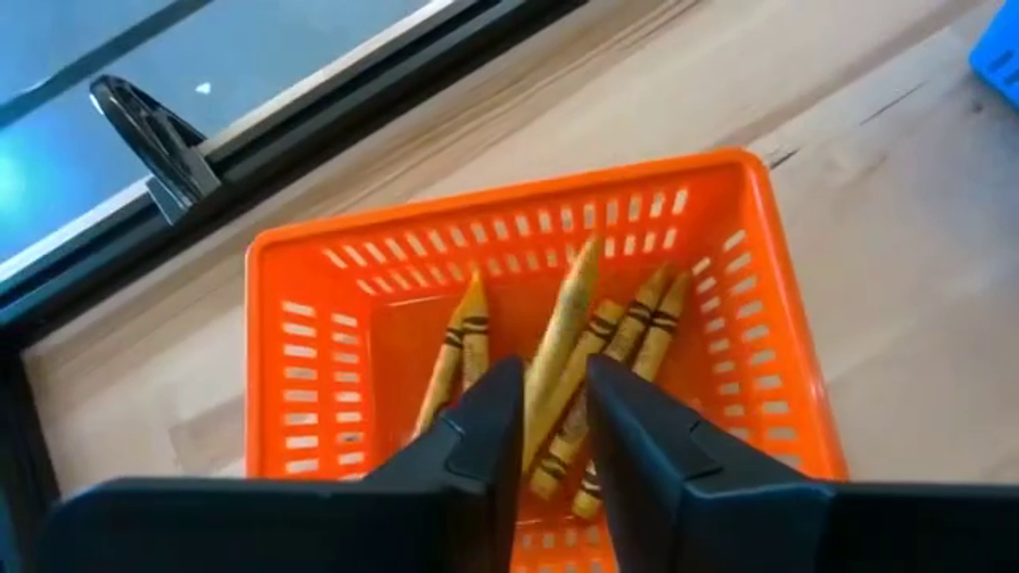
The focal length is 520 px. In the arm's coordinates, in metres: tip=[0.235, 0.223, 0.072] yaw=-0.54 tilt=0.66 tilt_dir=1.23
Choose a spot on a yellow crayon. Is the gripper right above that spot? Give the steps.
Yellow crayon: pixel (564, 327)
Spot straight below the gripper: (572, 404)
Gap right in the image ~ -0.002 m
Gap up in the image ~ 0.022 m
Image right, in the arm's axes = (cos(yaw), sin(yaw)) = (cos(-0.54), sin(-0.54)) = (0.858, -0.514)
Image up, in the arm's axes = (-sin(yaw), cos(yaw)) = (0.514, 0.858)
Move = gap right * image right + gap up * image up = -0.002 * (0.858, -0.514) + 0.022 * (0.514, 0.858) = (0.010, 0.020) m
New position = tip + move = (0.235, 0.223) + (0.010, 0.020) = (0.245, 0.243) m
Length of the move = sqrt(0.010**2 + 0.020**2) = 0.022 m
Lined up (within 0.02 m)? 0.022 >= 0.02, so no
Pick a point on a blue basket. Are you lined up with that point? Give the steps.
Blue basket: pixel (995, 53)
Spot straight below the gripper: (572, 404)
Gap right in the image ~ 0.153 m
Gap up in the image ~ 0.120 m
Image right, in the arm's axes = (cos(yaw), sin(yaw)) = (cos(-0.54), sin(-0.54)) = (0.858, -0.514)
Image up, in the arm's axes = (-sin(yaw), cos(yaw)) = (0.514, 0.858)
Move = gap right * image right + gap up * image up = 0.153 * (0.858, -0.514) + 0.120 * (0.514, 0.858) = (0.193, 0.024) m
New position = tip + move = (0.235, 0.223) + (0.193, 0.024) = (0.428, 0.247) m
Length of the move = sqrt(0.193**2 + 0.024**2) = 0.194 m
Lined up (within 0.02 m)? 0.194 >= 0.02, so no
